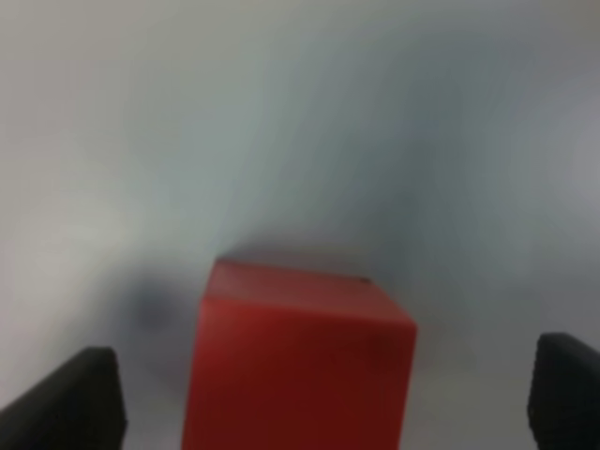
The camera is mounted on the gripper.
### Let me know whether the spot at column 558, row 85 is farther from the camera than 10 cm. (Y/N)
Y

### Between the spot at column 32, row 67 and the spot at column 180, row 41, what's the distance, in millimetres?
Roughly 33 mm in a straight line.

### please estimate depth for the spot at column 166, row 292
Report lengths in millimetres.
The spot at column 166, row 292 sits about 134 mm away.

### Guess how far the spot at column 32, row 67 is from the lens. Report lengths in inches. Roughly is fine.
5 in or so.

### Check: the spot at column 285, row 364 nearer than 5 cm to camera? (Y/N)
N

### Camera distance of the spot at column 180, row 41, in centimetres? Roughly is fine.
It's about 13 cm away.

